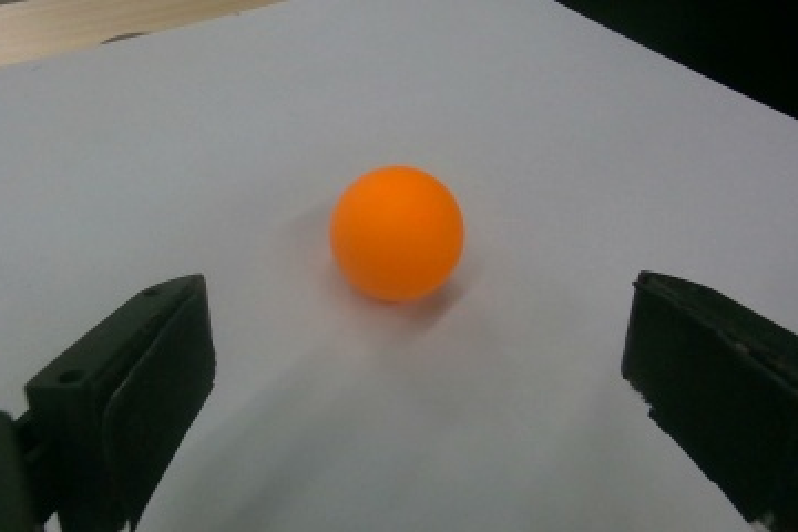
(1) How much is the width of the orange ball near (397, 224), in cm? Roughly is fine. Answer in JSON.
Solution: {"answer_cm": 4}
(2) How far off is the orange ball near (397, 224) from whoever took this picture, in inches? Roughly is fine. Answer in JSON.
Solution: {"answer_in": 5}
